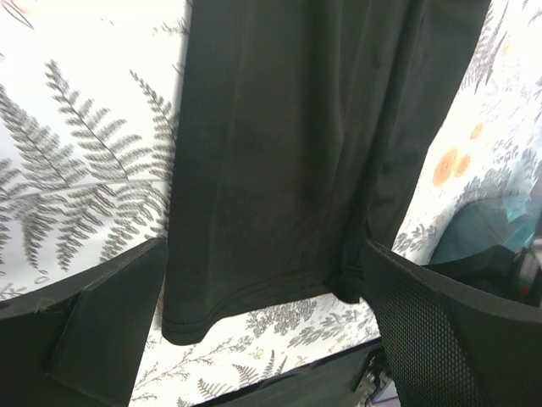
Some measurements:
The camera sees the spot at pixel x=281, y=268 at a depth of 25 cm.
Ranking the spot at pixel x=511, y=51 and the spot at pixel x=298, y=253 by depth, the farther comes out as the spot at pixel x=511, y=51.
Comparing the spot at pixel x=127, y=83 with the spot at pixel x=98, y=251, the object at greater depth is the spot at pixel x=98, y=251.
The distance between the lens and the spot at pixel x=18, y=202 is 13 cm.
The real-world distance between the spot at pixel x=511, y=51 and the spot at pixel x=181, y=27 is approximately 34 cm.
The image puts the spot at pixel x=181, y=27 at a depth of 14 cm.
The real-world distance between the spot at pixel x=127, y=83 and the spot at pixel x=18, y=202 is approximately 7 cm.
